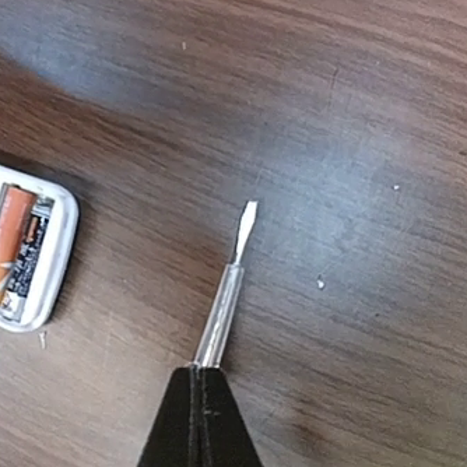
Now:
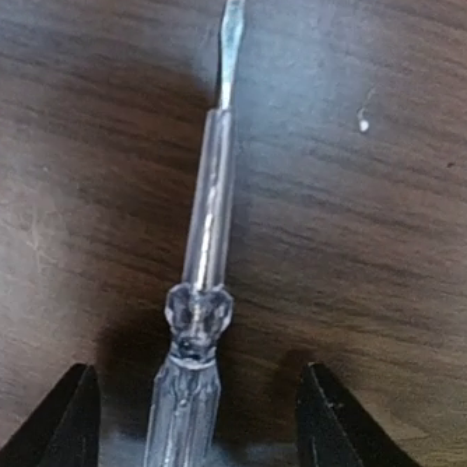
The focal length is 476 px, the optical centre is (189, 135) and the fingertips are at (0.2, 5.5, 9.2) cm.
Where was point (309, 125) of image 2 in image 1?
[286, 280]
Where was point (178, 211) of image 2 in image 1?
[199, 319]
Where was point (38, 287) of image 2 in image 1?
[105, 350]
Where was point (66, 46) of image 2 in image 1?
[150, 212]
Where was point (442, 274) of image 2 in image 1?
[363, 385]
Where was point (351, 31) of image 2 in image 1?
[321, 227]
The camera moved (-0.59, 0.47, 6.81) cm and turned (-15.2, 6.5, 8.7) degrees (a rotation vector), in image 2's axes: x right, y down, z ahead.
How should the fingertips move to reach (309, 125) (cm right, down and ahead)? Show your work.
Match in image 1: (286, 280)
Lens distortion: too large to triangulate
Depth ~ 9.5 cm
Right of the camera = (x - centre x) * depth / focal length = (309 - 189) * 9.5 / 476 = 2.4 cm
Down from the camera = (y - centre y) * depth / focal length = (125 - 135) * 9.5 / 476 = -0.2 cm
Offset = (right, down, depth) - fingertips = (2.4, -0.2, 9.5) - (0.2, 5.5, 9.2) = (2.2, -5.7, 0.3) cm
Between the fingers? no
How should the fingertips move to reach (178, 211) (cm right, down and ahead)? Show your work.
Match in image 1: (199, 319)
Lens distortion: too large to triangulate
Depth ~ 9.6 cm
Right of the camera = (x - centre x) * depth / focal length = (178 - 189) * 9.6 / 476 = -0.2 cm
Down from the camera = (y - centre y) * depth / focal length = (211 - 135) * 9.6 / 476 = 1.5 cm
Offset = (right, down, depth) - fingertips = (-0.2, 1.5, 9.6) - (0.2, 5.5, 9.2) = (-0.4, -4.0, 0.4) cm
Between the fingers? no
